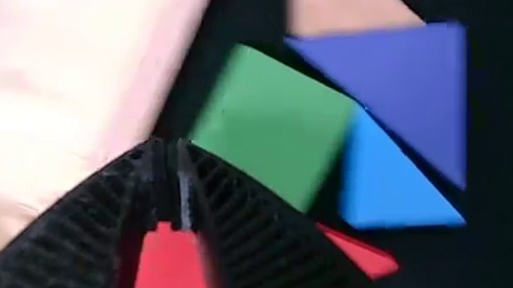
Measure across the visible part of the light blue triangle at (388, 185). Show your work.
Real size ≈ 2.5 cm
Endpoints: (348, 222), (413, 163)
Apparent size = sqrt((413 - 348)^2 + (222 - 163)^2) = 88 px
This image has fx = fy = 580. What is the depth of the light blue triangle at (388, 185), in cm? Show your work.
Depth = focal length * real size / apparent size = 580 * 2.5 / 88 = 16.5 cm
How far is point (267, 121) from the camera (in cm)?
15.7
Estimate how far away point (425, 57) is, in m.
0.163
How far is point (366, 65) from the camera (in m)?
0.161
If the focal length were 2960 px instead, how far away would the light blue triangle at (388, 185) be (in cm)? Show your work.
Depth = focal length * real size / apparent size = 2960 * 2.5 / 88 = 84.1 cm
